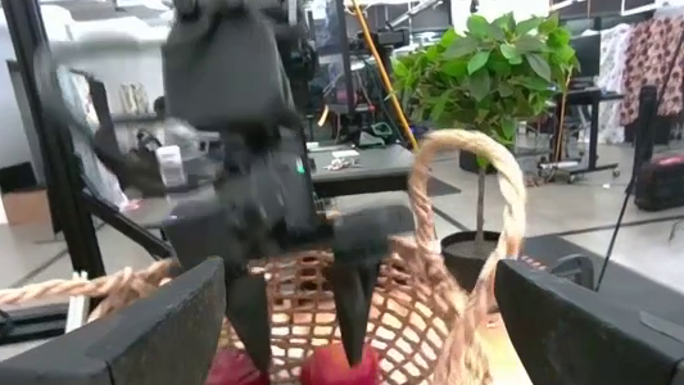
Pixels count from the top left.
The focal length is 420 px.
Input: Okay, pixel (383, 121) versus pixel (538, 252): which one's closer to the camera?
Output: Pixel (383, 121).
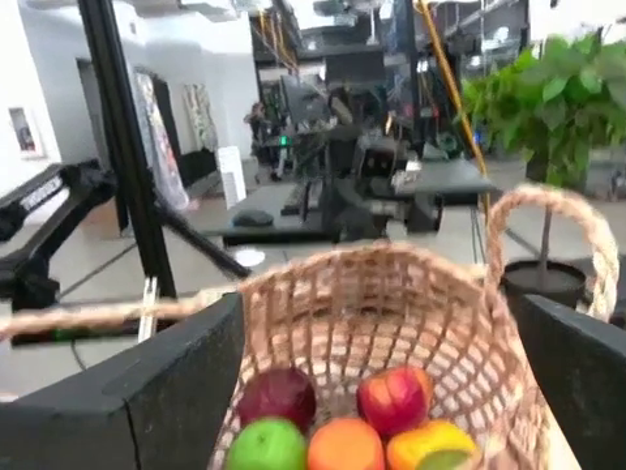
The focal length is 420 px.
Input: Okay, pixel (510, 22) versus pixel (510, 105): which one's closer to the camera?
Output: Pixel (510, 105).
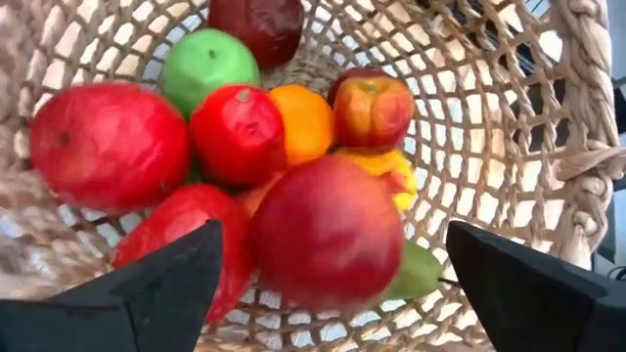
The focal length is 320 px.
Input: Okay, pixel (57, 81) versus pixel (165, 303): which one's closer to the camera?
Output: Pixel (165, 303).
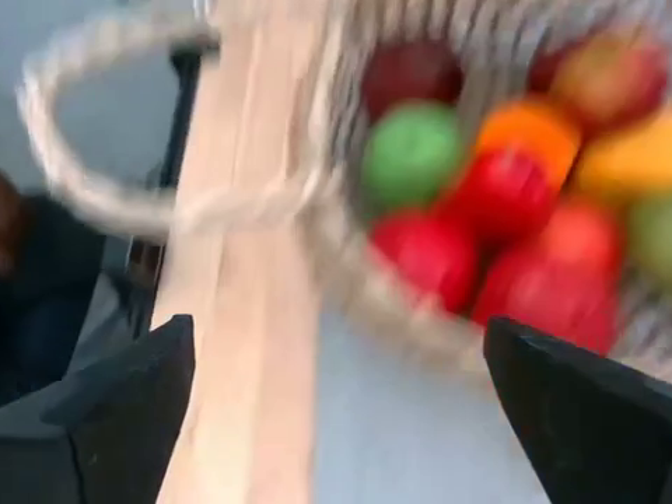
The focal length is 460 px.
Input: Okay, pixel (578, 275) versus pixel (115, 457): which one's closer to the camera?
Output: Pixel (115, 457).
